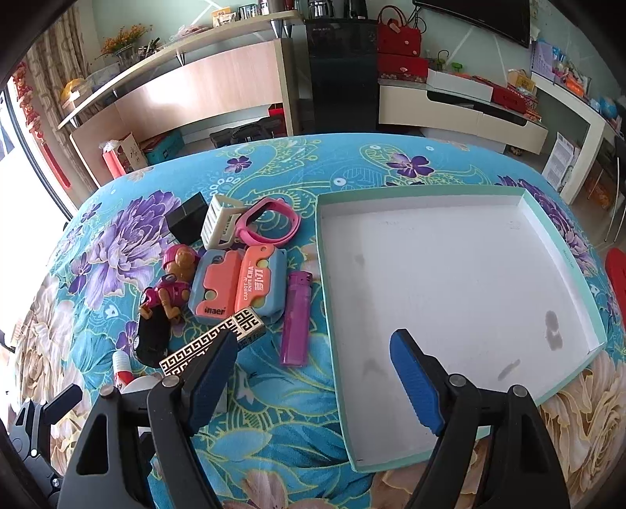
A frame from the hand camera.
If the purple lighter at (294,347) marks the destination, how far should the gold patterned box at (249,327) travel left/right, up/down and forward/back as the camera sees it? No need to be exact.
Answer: 29 mm right, then 18 mm down, then 17 mm forward
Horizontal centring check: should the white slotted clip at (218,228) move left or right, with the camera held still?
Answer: right
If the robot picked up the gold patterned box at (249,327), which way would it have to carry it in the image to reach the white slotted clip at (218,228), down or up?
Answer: up
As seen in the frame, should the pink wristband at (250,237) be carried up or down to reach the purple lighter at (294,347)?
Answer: down
